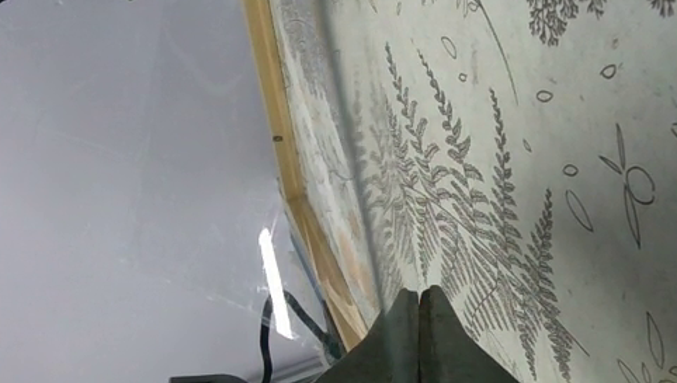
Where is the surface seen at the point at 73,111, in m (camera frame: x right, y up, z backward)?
(-0.245, 0.074, -0.612)

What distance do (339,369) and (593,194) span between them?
0.187ft

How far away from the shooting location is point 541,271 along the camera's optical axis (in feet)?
0.449

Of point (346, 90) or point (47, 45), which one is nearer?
point (346, 90)

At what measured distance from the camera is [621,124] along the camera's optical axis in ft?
0.314

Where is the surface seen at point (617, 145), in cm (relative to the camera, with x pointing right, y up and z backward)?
(4.7, 0.8, -9.8)

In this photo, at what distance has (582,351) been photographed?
0.128m

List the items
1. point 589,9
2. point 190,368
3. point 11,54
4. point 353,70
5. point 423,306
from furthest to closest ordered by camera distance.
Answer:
1. point 190,368
2. point 11,54
3. point 353,70
4. point 423,306
5. point 589,9

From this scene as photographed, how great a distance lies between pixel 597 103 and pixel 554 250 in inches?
1.57

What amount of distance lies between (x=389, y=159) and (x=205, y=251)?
0.507 metres

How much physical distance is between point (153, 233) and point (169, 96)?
15.4 centimetres

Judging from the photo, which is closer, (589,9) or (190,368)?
(589,9)

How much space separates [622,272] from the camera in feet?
0.346

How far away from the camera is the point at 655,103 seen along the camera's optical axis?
0.087 meters

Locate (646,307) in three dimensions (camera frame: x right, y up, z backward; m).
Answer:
(0.055, -0.021, -0.101)

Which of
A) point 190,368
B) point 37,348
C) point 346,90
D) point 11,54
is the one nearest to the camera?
point 346,90

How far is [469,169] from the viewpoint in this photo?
0.163 m

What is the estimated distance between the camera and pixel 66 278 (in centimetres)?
67.8

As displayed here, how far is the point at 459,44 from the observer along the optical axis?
147mm

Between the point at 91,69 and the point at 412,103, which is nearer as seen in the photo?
the point at 412,103

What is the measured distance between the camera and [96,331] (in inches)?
28.06

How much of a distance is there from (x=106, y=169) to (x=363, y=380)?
23.85 inches

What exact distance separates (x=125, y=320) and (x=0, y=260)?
0.460 feet
